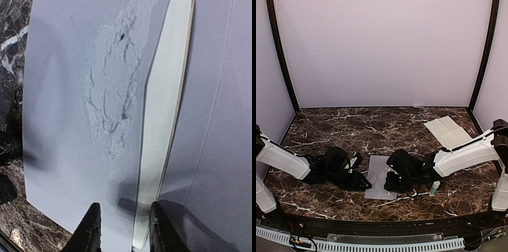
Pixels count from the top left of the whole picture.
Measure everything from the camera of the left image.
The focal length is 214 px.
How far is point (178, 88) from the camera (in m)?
0.08
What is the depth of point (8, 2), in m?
0.13
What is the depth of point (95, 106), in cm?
10.2
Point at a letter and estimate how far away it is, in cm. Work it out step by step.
Position in the image: (164, 109)
Opposite edges: (143, 117), (176, 122)
Size in pixels = √((176 − 143)² + (122 − 117)²) = 33 px
Real size ≈ 1.4 cm
Depth = focal length × real size / size in pixels = 214 × 1.4 / 33 = 9.1 cm
